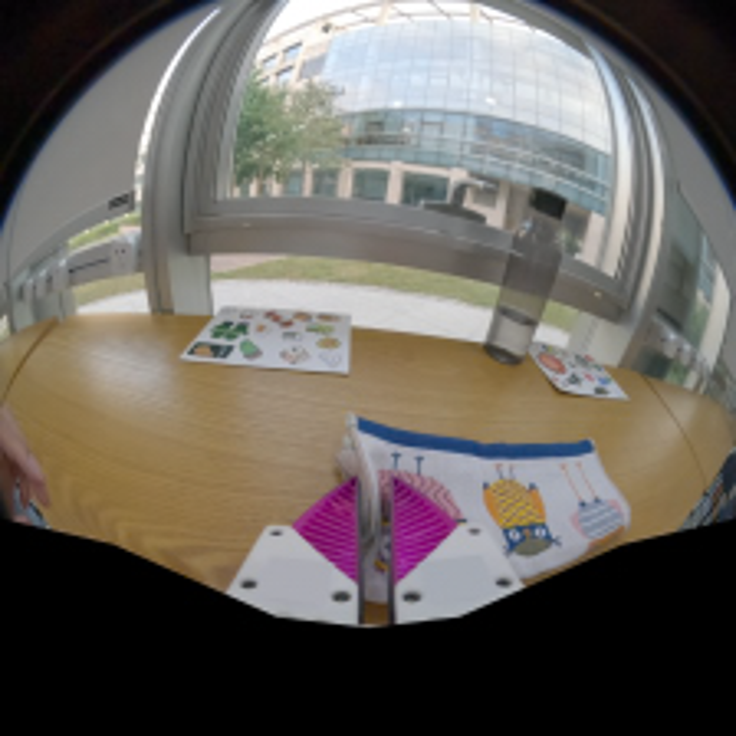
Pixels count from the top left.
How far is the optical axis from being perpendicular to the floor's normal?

35°.

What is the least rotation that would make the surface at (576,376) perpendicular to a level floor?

89°.

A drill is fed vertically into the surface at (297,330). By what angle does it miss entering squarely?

2°.

